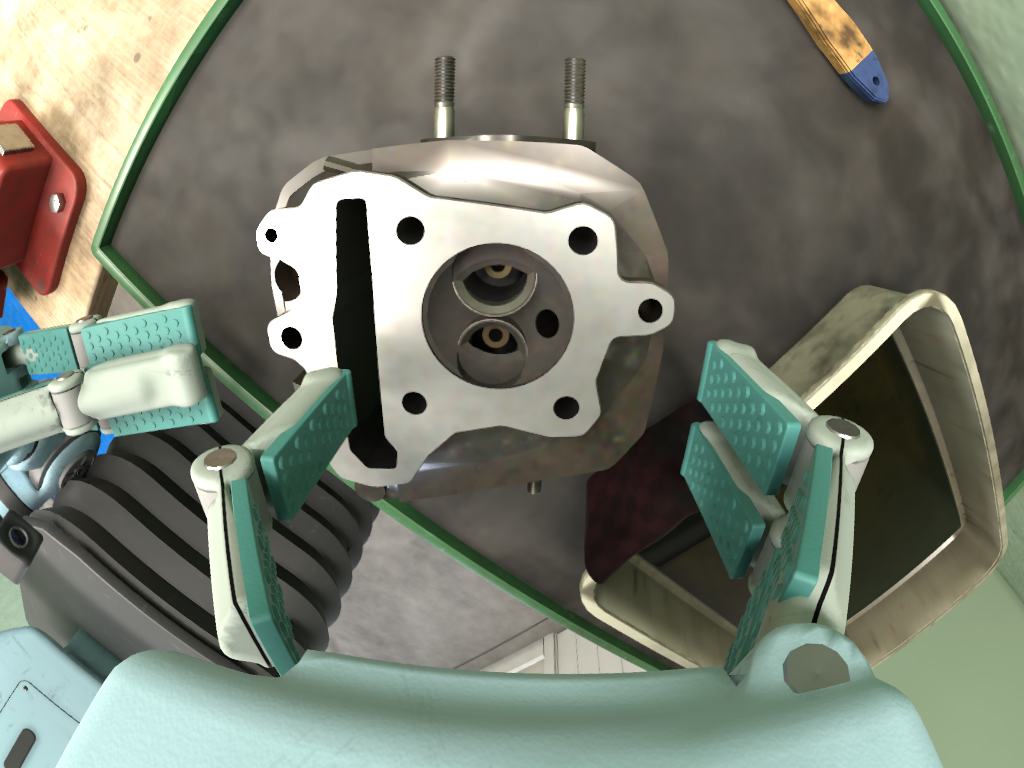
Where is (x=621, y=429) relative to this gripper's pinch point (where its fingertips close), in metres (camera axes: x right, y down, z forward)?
(0.036, 0.007, 0.041)

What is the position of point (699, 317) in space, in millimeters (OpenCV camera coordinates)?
(96, -34, 233)

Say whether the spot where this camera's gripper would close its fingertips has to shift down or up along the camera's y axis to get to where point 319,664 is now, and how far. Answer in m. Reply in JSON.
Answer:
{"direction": "down", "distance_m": 0.019}

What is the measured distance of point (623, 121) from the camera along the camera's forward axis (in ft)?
0.637

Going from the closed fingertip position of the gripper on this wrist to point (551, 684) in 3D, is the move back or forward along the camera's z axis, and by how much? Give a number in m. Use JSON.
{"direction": "back", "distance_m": 0.091}

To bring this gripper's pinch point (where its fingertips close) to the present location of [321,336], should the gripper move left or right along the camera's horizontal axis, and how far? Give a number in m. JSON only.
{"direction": "left", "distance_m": 0.066}

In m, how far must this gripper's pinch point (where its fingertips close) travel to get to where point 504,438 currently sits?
0.043

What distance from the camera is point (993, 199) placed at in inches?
7.22

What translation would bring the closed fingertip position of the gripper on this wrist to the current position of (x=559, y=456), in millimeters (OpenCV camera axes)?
(14, 18, 47)

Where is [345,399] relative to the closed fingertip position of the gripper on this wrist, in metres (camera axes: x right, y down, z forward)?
(-0.051, -0.005, 0.002)

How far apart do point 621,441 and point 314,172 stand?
14.2cm

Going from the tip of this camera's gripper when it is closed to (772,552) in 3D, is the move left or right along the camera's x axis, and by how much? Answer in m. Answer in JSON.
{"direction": "right", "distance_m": 0.054}

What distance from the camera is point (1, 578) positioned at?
1.212m

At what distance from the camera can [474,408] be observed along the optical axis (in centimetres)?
16.0

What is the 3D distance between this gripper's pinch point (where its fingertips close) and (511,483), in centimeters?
6.1

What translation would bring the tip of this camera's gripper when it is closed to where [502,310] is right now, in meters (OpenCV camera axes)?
(-0.006, -0.033, 0.023)

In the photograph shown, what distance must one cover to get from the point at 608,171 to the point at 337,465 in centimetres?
13.9

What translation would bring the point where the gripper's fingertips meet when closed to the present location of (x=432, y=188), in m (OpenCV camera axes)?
(-0.027, -0.068, 0.006)

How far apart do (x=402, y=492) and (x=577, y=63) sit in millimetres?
171

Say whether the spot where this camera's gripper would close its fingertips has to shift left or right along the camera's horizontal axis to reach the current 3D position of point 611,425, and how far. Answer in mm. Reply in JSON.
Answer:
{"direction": "right", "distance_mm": 32}
